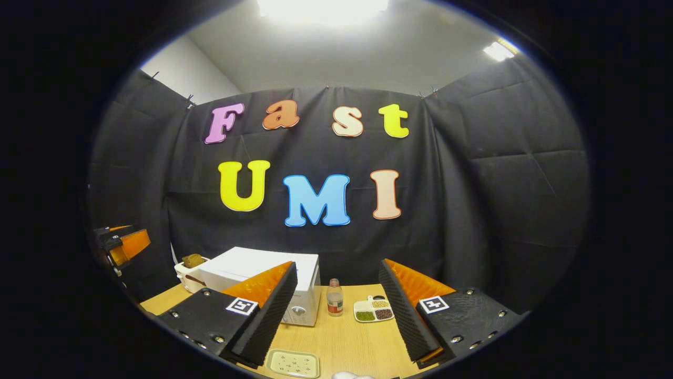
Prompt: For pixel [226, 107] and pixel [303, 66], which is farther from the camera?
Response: pixel [303, 66]

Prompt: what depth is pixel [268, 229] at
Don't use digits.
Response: thirty-three inches

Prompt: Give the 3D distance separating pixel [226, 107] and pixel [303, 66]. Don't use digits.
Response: fifty-four inches

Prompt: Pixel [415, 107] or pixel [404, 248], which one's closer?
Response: pixel [404, 248]

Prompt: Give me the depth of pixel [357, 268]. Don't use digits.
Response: thirty-three inches

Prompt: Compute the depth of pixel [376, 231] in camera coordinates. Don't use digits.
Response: thirty-four inches

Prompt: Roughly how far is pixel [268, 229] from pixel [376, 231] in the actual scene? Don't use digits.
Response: twenty-three inches

